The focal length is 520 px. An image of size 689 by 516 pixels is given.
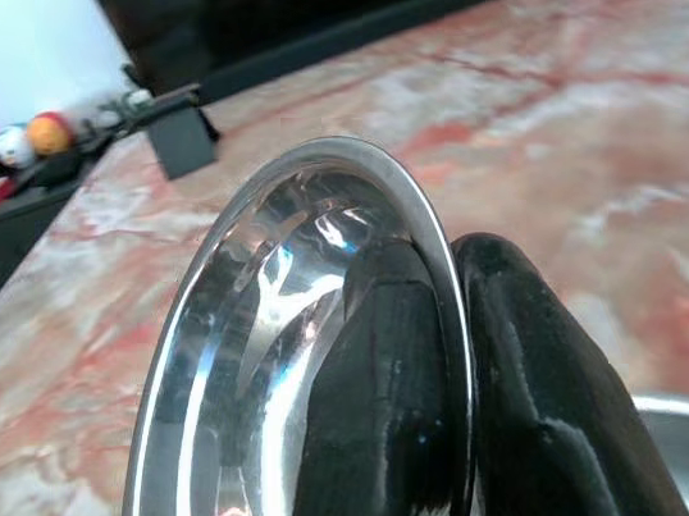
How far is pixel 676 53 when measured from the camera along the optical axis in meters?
0.426

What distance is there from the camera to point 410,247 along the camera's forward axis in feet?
0.286

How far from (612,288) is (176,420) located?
21.8 cm

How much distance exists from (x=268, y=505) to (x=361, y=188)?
0.332 feet

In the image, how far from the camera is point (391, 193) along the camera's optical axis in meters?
0.101

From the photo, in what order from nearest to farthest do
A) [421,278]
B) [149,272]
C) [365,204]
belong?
1. [421,278]
2. [365,204]
3. [149,272]

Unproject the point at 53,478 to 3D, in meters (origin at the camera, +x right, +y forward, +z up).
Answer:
(-0.168, 0.301, -0.127)

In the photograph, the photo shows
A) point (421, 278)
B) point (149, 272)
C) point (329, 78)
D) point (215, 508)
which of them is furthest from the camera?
point (329, 78)

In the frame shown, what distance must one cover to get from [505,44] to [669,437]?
0.505 m

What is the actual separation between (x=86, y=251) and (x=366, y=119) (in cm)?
31.8

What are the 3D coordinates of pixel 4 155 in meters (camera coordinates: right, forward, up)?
(-0.948, 1.449, 0.286)

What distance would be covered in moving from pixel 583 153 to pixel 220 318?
297 millimetres

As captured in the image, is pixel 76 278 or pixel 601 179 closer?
pixel 601 179

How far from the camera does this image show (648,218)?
29.0 centimetres

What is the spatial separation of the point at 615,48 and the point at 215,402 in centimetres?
48.8

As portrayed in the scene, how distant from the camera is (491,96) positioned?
47.9 centimetres

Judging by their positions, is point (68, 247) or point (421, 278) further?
point (68, 247)

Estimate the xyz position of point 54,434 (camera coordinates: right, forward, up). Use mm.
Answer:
(-183, 329, -112)

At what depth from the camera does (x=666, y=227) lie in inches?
11.01

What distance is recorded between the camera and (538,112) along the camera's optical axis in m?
0.428

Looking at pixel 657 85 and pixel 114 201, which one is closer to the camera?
pixel 657 85

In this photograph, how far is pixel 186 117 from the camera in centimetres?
58.4

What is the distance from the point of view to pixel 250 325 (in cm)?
17.8
